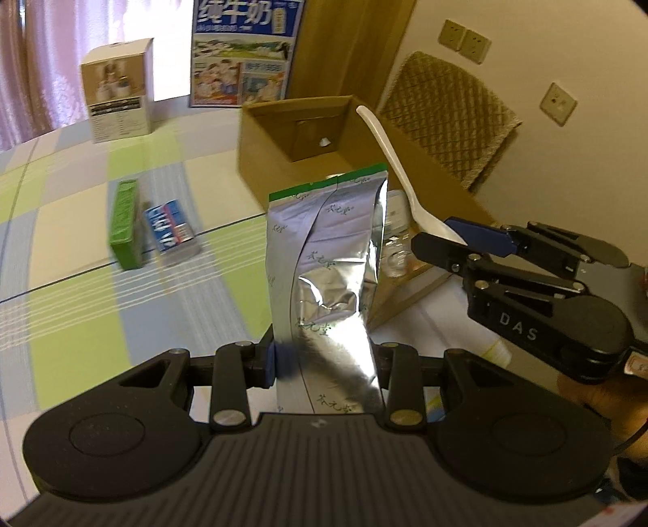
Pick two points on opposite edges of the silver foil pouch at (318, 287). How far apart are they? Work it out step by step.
Actual size ≈ 4.2 cm
Edge pixels: (268, 287), (375, 289)
Apparent size = √((375 - 268)² + (289 - 287)²) = 107 px
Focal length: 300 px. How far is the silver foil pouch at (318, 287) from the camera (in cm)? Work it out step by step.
Distance from the camera = focal length × actual size / apparent size = 300 × 4.2 / 107 = 11.8 cm
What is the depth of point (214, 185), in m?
0.467
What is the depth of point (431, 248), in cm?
18.0
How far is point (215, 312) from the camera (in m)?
0.344
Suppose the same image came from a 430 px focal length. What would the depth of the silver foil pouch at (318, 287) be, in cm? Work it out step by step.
Distance from the camera = focal length × actual size / apparent size = 430 × 4.2 / 107 = 16.9 cm
